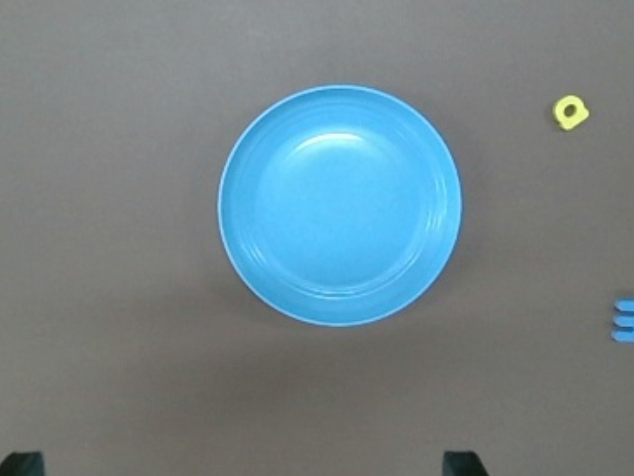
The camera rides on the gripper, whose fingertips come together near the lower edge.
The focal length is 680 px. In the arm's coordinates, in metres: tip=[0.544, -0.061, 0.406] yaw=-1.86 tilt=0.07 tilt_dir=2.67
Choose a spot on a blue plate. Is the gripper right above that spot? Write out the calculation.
Blue plate: at (339, 197)
Going straight down, the gripper lands at: (282, 211)
Offset right in the image ~ 0.048 m
Offset up in the image ~ 0.012 m
Image right, in the arm's axes = (cos(yaw), sin(yaw)) = (cos(-1.86), sin(-1.86)) = (-0.285, -0.958)
Image up, in the arm's axes = (-sin(yaw), cos(yaw)) = (0.958, -0.285)
Move = offset right * image right + offset up * image up = 0.048 * (-0.285, -0.958) + 0.012 * (0.958, -0.285) = (-0.002, -0.049) m
New position = tip + move = (0.544, -0.061) + (-0.002, -0.049) = (0.542, -0.110) m
Length of the move = sqrt((-0.002)**2 + (-0.049)**2) = 0.049 m
Lined up (within 0.02 m)? 0.049 >= 0.02, so no
